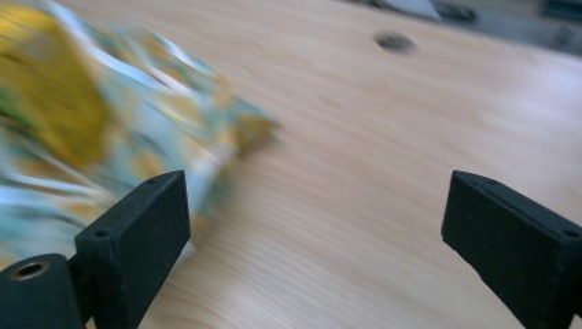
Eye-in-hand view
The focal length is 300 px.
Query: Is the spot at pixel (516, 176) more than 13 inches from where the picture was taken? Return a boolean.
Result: False
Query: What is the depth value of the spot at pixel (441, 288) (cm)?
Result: About 17.6 centimetres
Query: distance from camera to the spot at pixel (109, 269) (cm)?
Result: About 6.0 centimetres
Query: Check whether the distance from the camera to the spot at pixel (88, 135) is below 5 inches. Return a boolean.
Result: False
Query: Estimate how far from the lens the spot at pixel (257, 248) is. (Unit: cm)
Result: About 19.0 centimetres
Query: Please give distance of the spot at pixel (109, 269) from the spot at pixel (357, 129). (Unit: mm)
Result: About 234 millimetres
